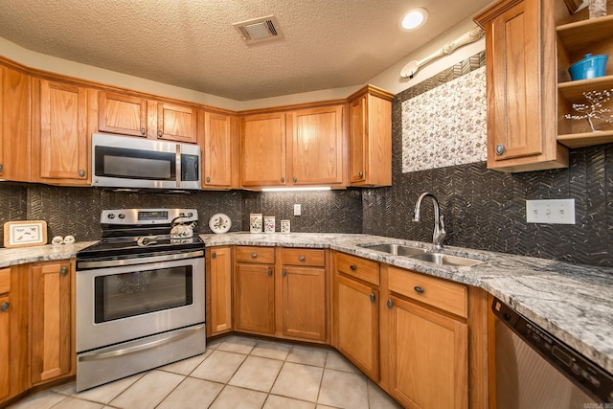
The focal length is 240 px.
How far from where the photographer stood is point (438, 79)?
1.85m

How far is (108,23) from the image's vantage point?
170cm

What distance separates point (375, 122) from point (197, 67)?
170cm

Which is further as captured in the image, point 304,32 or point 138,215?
point 138,215

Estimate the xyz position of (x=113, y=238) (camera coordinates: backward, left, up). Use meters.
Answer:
(-2.20, 1.73, -0.31)

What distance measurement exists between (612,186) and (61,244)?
353cm

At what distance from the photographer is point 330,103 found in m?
2.40

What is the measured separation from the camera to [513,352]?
2.77 feet

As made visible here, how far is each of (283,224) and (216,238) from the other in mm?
761

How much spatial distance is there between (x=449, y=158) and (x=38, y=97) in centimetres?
307

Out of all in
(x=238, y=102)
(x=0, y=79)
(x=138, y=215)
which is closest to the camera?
(x=0, y=79)

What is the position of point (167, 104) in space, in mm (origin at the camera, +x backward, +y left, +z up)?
(-2279, 1297, 927)

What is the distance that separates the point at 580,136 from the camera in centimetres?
102

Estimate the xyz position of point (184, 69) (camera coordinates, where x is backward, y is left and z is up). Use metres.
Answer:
(-2.28, 1.14, 1.26)

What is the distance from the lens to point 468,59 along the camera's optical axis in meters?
1.65

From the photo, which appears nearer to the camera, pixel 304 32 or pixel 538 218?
pixel 538 218

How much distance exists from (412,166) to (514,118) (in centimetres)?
89

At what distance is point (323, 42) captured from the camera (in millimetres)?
1937

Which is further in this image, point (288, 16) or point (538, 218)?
point (288, 16)

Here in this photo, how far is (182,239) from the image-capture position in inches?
88.1

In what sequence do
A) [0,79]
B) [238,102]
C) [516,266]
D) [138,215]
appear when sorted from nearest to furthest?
[516,266] → [0,79] → [138,215] → [238,102]

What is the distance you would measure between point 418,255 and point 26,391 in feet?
8.80

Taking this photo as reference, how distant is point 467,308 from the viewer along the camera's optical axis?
42.6 inches
